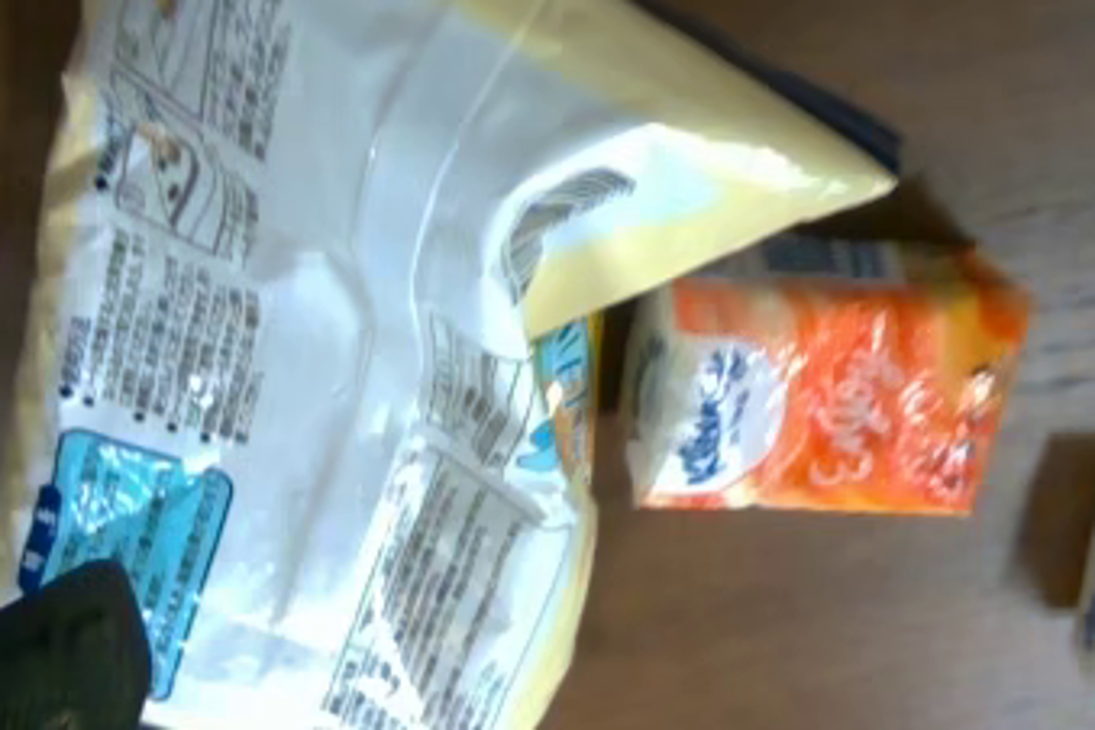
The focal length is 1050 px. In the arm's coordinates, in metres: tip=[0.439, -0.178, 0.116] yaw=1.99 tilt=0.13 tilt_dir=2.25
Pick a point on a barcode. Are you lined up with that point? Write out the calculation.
Barcode: pixel (589, 188)
Going straight down, the gripper lands at: (602, 251)
Gap right in the image ≈ -0.002 m
Gap up in the image ≈ 0.014 m
Image right, in the arm's axes = (cos(yaw), sin(yaw)) = (cos(1.99), sin(1.99)) = (-0.407, 0.913)
Image up, in the arm's axes = (-sin(yaw), cos(yaw)) = (-0.913, -0.407)
Move = gap right × image right + gap up × image up = -0.002 × (-0.407, 0.913) + 0.014 × (-0.913, -0.407) = (-0.012, -0.008) m
Goal = tip + move = (0.439, -0.178) + (-0.012, -0.008) = (0.427, -0.186) m
Length of the move = √((-0.012)² + (-0.008)²) = 0.014 m
Lined up (within 0.02 m)? 0.014 < 0.02, so yes
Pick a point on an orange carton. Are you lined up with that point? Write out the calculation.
Orange carton: pixel (828, 350)
Going straight down, the gripper lands at: (602, 251)
Gap right in the image ≈ 0.044 m
Gap up in the image ≈ -0.032 m
Image right, in the arm's axes = (cos(yaw), sin(yaw)) = (cos(1.99), sin(1.99)) = (-0.407, 0.913)
Image up, in the arm's axes = (-sin(yaw), cos(yaw)) = (-0.913, -0.407)
Move = gap right × image right + gap up × image up = 0.044 × (-0.407, 0.913) + (-0.032) × (-0.913, -0.407) = (0.011, 0.053) m
Goal = tip + move = (0.439, -0.178) + (0.011, 0.053) = (0.450, -0.125) m
Length of the move = √(0.011² + 0.053²) = 0.054 m
Lined up (within 0.02 m)? 0.054 ≥ 0.02, so no
